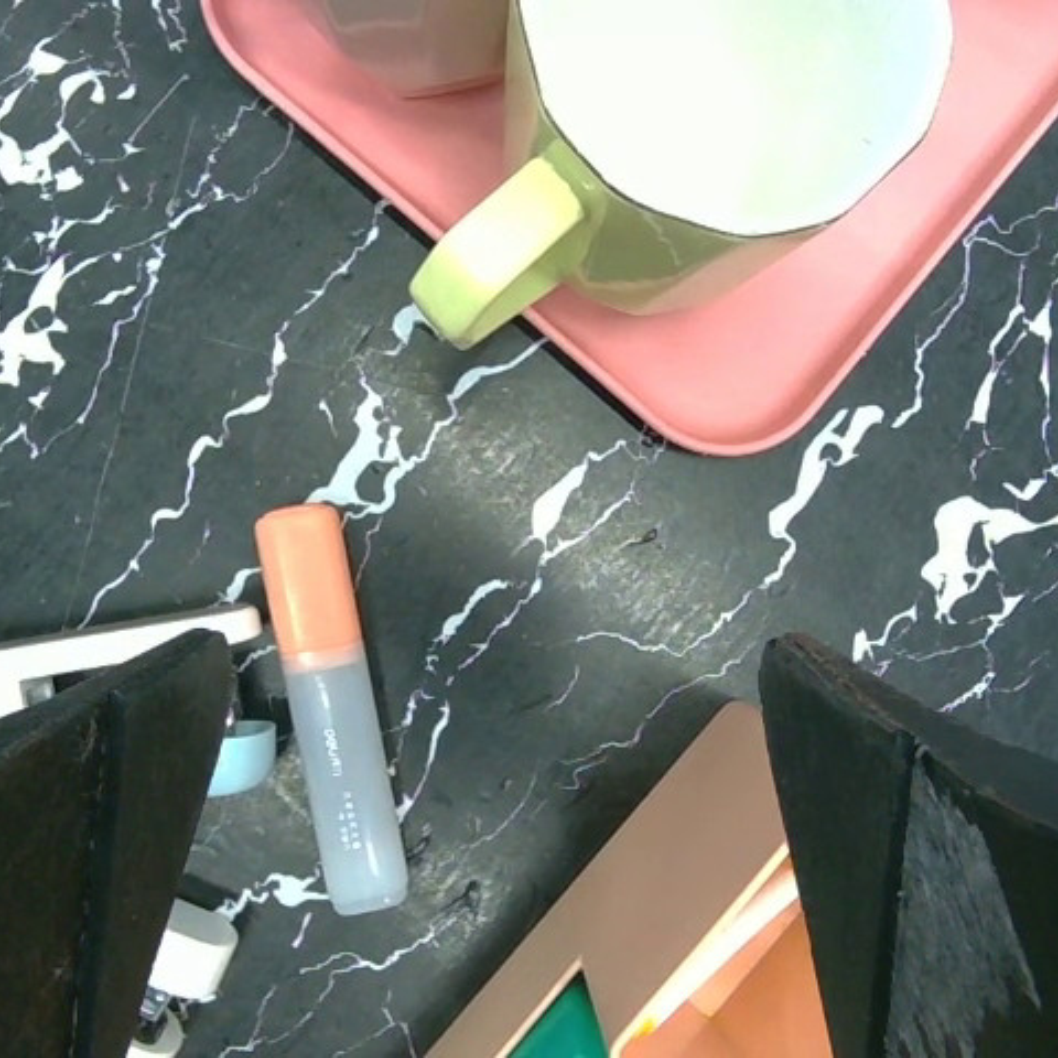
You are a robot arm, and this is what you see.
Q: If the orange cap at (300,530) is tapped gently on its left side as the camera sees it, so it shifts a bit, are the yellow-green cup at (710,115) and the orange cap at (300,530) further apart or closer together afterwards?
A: closer together
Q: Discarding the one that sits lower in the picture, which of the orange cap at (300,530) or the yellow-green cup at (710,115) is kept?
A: the yellow-green cup
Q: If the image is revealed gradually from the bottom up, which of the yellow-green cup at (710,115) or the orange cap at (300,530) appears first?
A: the orange cap
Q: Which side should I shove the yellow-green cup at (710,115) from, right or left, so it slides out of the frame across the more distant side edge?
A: right
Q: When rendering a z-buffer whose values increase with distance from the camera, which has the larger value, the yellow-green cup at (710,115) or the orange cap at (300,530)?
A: the orange cap
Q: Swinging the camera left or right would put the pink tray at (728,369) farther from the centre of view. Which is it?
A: left
